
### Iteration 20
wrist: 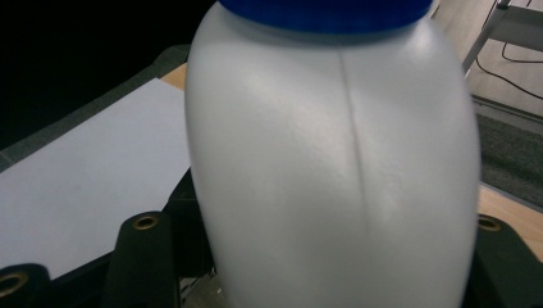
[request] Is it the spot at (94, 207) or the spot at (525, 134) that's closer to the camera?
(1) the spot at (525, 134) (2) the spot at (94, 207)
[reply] 2
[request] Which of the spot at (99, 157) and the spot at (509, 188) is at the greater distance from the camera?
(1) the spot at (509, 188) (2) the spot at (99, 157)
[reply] 1
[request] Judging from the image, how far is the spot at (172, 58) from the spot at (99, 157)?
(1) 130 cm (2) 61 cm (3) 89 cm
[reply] 1
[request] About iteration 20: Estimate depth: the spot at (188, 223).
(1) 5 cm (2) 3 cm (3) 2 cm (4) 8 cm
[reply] 4
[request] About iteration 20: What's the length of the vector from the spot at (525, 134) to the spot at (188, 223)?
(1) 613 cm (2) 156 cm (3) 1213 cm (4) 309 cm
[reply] 2

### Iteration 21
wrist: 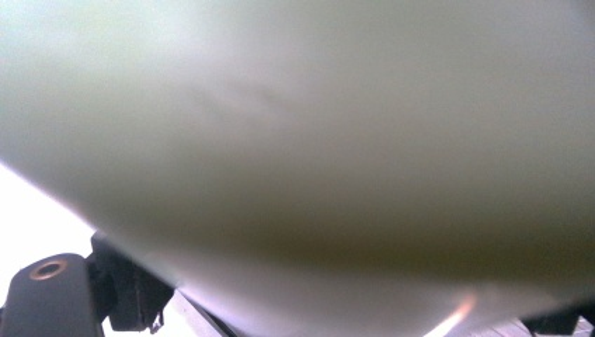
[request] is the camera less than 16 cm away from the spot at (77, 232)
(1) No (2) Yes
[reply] 1
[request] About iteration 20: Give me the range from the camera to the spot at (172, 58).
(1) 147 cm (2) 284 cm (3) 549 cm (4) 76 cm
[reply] 1

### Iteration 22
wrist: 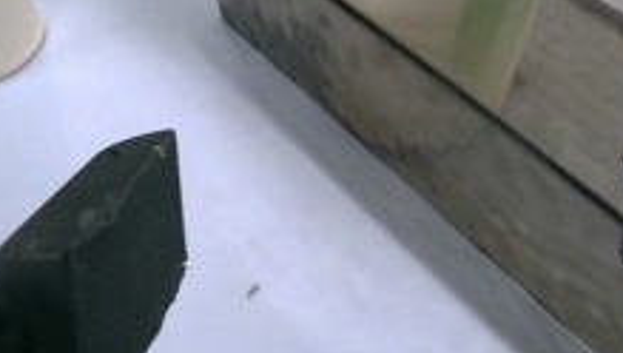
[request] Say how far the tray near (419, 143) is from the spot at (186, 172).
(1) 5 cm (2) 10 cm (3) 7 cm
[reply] 2

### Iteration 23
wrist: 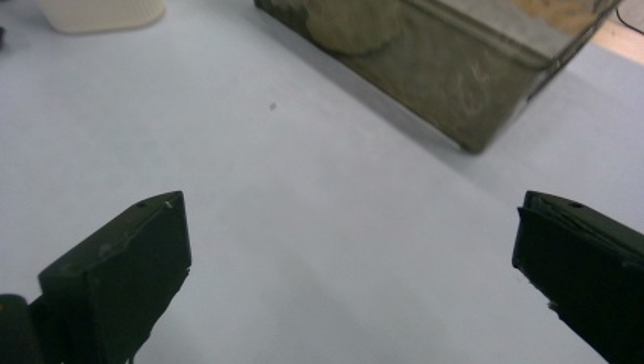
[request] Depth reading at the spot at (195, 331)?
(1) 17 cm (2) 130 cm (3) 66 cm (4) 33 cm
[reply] 1
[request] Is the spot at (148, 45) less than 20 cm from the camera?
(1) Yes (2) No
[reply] 2
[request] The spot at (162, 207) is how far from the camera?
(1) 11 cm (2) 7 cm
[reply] 2
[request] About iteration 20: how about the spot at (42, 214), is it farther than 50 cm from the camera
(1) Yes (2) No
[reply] 2
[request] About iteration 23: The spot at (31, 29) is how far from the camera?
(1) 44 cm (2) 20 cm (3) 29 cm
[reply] 3

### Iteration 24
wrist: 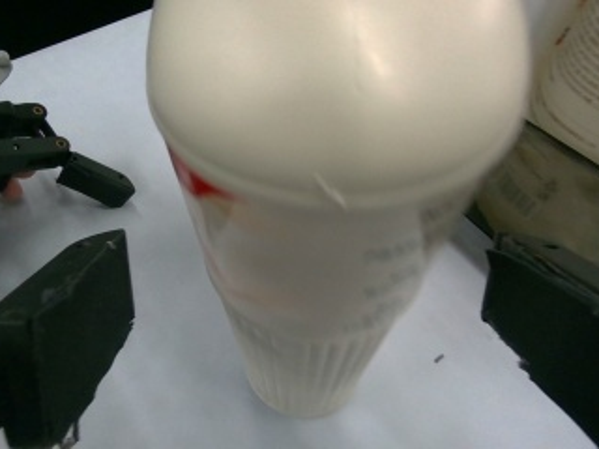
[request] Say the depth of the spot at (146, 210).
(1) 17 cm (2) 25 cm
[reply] 2
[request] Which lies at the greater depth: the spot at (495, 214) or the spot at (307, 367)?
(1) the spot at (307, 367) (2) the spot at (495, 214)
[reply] 2
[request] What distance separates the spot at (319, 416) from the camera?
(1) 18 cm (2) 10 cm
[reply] 1
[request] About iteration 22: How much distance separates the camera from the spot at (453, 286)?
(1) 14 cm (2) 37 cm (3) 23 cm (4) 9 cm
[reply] 3

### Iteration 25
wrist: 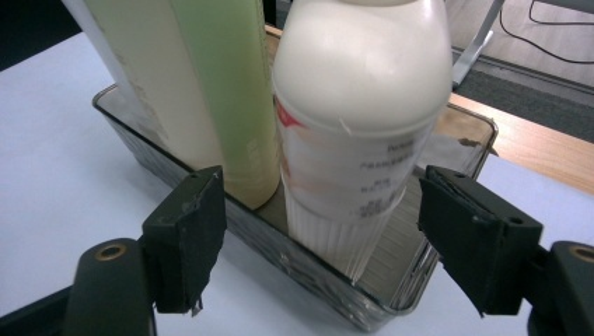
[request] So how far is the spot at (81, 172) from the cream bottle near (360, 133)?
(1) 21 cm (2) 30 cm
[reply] 2
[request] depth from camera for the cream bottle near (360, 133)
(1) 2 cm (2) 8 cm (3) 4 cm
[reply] 2
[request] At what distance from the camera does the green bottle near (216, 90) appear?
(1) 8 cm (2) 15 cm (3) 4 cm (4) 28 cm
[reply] 2
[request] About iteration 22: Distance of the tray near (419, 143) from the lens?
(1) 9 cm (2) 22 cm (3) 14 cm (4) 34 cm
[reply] 2
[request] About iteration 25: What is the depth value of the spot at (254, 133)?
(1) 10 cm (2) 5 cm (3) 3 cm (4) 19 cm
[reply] 4
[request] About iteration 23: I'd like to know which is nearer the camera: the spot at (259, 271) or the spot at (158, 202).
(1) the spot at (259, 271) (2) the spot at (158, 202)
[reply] 2
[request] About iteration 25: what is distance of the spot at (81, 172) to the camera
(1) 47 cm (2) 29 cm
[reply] 2
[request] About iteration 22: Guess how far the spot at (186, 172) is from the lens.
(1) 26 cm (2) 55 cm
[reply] 1
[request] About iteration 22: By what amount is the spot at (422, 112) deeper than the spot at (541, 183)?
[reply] 3 cm.
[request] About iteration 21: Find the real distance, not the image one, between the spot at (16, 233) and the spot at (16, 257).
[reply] 2 cm.
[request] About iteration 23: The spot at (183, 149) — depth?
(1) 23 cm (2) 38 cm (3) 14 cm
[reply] 1
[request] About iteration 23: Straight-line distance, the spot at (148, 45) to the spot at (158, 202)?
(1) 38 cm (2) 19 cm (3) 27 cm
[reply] 3
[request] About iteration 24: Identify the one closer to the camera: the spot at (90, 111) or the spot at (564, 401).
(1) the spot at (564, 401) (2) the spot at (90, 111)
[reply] 1
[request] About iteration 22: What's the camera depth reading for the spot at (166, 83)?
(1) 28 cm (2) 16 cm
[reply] 1
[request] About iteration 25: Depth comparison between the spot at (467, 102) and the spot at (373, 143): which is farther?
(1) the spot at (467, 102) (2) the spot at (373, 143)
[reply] 1
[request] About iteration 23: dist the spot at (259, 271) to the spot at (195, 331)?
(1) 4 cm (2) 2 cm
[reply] 1
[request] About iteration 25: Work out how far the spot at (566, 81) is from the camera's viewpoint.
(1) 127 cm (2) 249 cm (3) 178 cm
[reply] 1
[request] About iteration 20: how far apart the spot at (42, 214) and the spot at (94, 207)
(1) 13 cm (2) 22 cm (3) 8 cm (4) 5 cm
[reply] 4
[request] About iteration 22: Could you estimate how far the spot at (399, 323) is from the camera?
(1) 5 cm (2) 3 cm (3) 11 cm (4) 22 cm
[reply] 4
